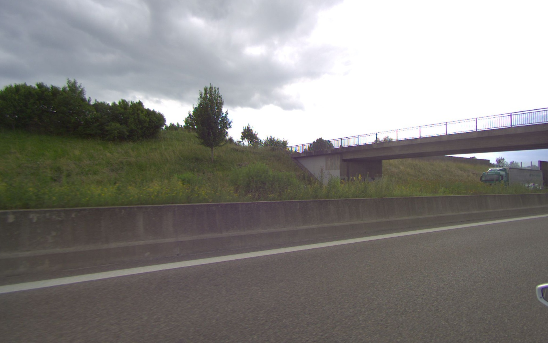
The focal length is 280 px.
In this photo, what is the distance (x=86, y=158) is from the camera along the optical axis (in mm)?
29936

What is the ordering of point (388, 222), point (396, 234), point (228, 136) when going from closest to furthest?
point (396, 234)
point (388, 222)
point (228, 136)

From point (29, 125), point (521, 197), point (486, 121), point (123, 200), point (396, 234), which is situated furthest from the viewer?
point (29, 125)

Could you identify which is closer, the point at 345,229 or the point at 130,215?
the point at 130,215

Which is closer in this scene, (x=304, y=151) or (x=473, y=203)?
(x=473, y=203)

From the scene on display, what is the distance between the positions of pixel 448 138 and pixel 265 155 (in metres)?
23.6

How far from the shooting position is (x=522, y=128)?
934 inches

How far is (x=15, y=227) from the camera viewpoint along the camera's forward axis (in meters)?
4.21

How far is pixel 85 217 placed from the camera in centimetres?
468

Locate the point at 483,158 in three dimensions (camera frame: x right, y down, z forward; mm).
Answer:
(57530, -3452, 77847)

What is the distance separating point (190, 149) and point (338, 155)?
65.6ft

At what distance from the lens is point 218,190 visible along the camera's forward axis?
6.31 metres

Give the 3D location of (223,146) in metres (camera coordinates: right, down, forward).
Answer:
(-7.50, -3.61, 42.04)

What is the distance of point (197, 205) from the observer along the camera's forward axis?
566 centimetres

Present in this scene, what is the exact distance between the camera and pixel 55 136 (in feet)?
107

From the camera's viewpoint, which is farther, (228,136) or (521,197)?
(228,136)

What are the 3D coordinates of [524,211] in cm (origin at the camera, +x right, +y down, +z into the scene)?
(1155, 176, 1305)

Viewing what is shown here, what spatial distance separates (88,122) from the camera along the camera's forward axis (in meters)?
35.3

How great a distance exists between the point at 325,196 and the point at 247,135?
6924cm

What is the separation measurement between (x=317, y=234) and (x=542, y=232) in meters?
6.39

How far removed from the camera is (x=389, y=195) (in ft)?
28.4

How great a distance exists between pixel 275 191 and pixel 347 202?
2.04m

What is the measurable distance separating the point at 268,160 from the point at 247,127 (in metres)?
39.5
